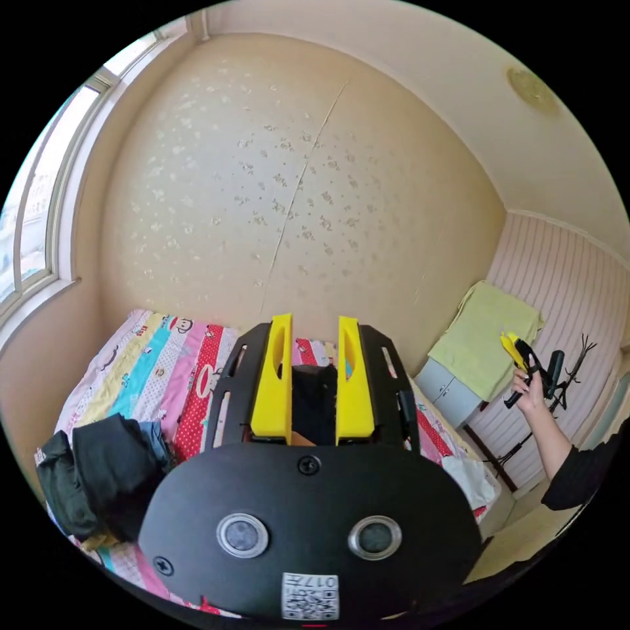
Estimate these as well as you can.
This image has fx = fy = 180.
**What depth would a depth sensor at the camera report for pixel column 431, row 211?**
1.5 meters.

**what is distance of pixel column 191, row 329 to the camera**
1.2 meters.

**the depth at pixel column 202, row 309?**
1.3 meters.

